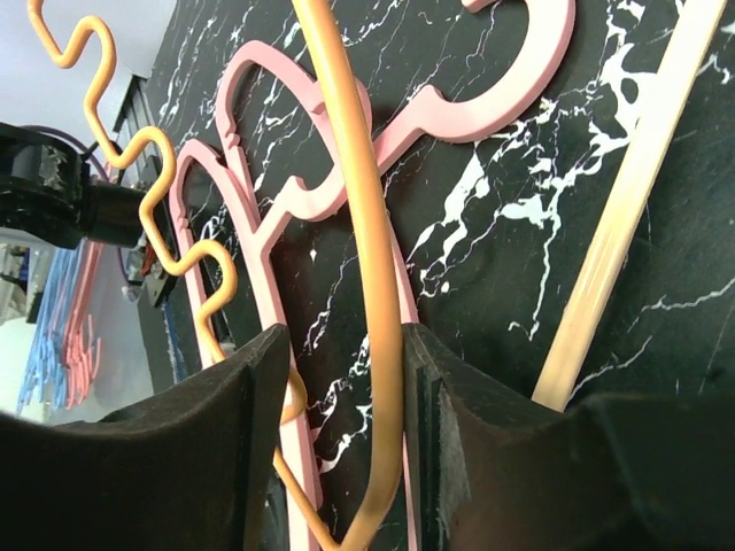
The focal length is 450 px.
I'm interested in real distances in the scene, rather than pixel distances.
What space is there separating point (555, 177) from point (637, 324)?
58 mm

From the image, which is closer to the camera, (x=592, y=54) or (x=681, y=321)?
(x=681, y=321)

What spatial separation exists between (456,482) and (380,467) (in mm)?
61

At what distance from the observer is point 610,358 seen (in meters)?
0.138

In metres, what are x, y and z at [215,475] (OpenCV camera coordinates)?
(-0.026, 0.033, 0.076)

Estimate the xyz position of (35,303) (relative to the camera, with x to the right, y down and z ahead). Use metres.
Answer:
(-0.676, 0.048, 0.906)

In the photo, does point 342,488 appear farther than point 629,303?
Yes

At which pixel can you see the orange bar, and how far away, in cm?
(373,230), 11.7 cm

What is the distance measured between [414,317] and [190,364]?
0.243 meters

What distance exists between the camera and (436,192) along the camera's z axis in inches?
7.92

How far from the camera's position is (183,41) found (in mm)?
524

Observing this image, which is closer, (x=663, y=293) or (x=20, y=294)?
(x=663, y=293)

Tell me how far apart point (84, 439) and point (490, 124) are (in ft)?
0.563

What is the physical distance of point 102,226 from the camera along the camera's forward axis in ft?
1.399

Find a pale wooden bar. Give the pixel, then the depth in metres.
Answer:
[632,195], 0.121 metres

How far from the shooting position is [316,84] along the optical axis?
0.913 feet

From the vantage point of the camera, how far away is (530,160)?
17.0 centimetres

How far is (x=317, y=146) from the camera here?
0.911ft

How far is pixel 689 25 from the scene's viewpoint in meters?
0.118
